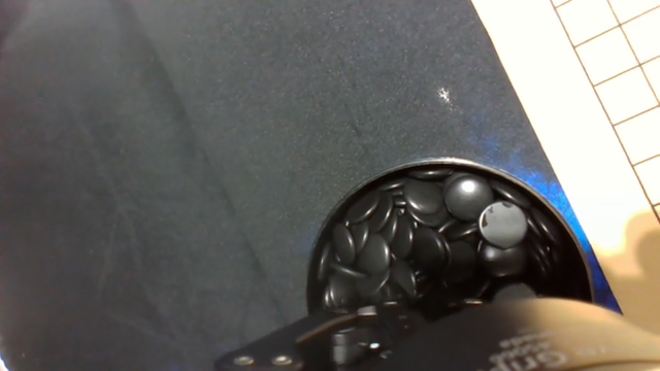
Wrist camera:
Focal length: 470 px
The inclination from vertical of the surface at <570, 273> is 55°.
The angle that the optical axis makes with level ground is 76°.
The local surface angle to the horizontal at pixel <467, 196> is 10°.
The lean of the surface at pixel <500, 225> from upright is 85°.
